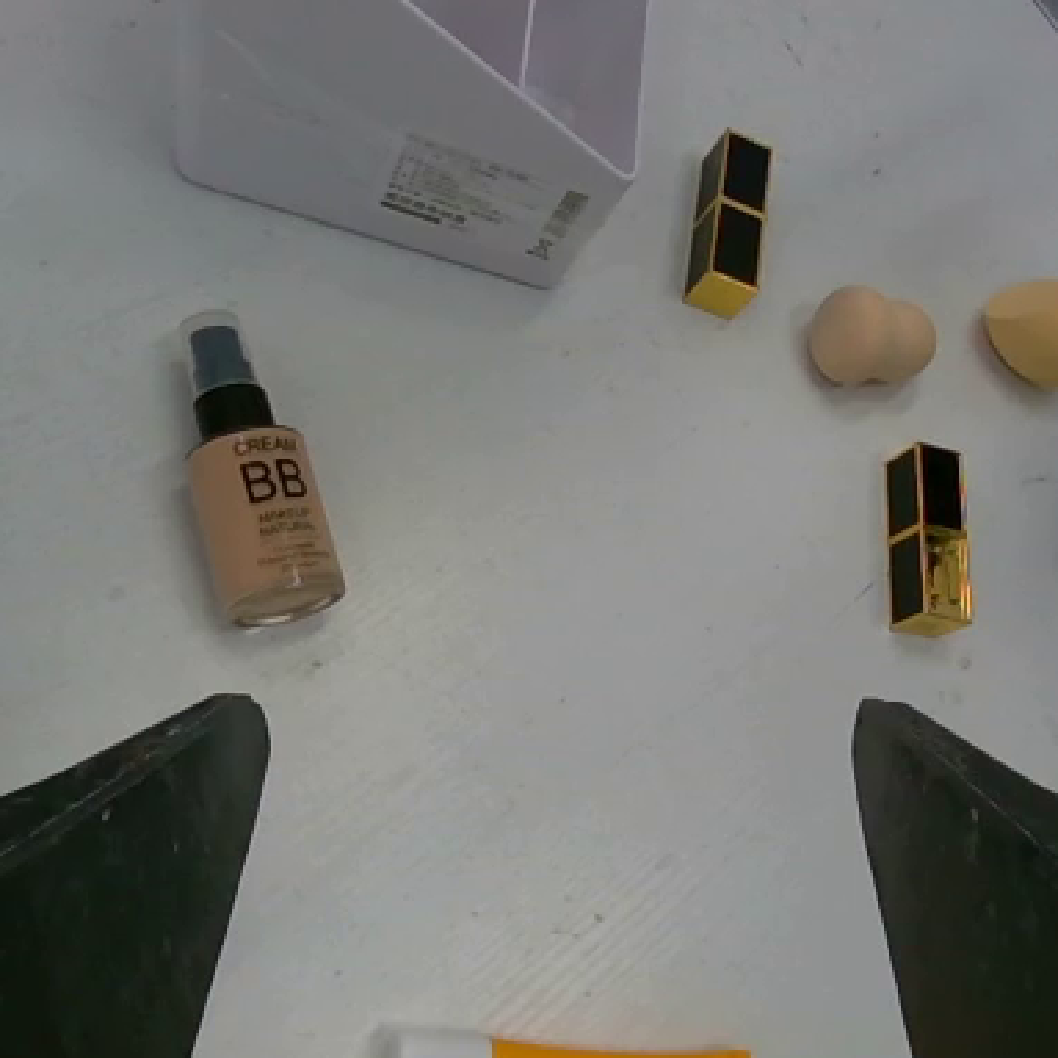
Q: Would a 2 cm slot accommodate the beige bottle seen at (255, 487) widthwise?
A: no
Q: What would a ruler say the beige bottle seen at (255, 487) is, lengthwise (centimeters)?
A: 9.9 cm
Q: How far apart, point to point, are the white box seen at (412, 87) and the beige bottle seen at (255, 487) (centimeters)?
A: 12.6 cm
